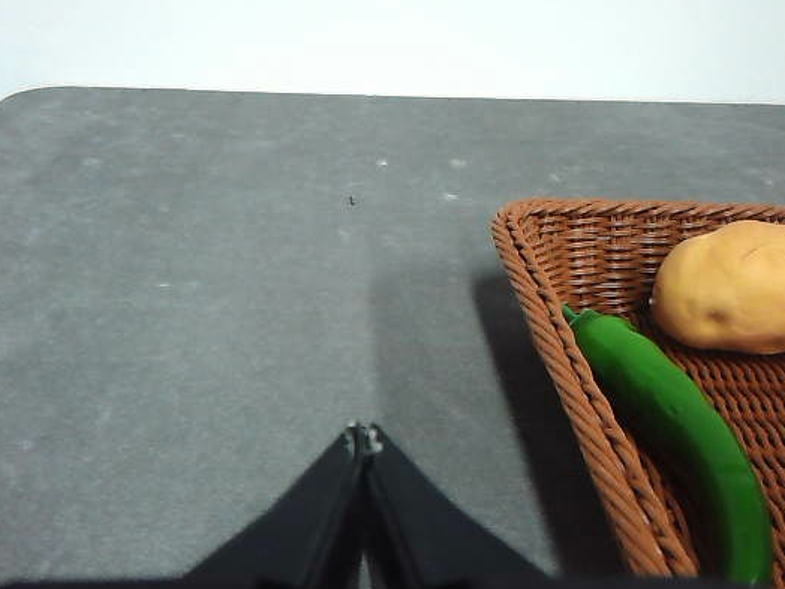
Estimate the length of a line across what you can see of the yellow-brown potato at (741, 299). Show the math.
Real span ≈ 6.4 cm
Edges: (741, 221), (741, 351)
Span in the image = 351 − 221 = 130 px
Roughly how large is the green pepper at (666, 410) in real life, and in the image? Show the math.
Real span ≈ 12.5 cm
Edges: (604, 315), (771, 571)
Span in the image = √((771 − 604)² + (571 − 315)²) = 306 px
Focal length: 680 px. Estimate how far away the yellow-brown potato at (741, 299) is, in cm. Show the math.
Depth = focal length × real span / span in the image = 680 × 6.4 / 130 = 33.5 cm
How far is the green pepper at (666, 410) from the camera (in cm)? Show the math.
Depth = focal length × real span / span in the image = 680 × 12.5 / 306 = 27.8 cm
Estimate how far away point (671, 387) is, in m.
0.271
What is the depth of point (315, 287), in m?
0.406
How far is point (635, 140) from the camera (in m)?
0.650
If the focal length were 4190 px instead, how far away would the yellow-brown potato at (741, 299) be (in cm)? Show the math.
Depth = focal length × real span / span in the image = 4190 × 6.4 / 130 = 206.3 cm
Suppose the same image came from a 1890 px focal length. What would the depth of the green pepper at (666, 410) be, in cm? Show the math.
Depth = focal length × real span / span in the image = 1890 × 12.5 / 306 = 77.2 cm
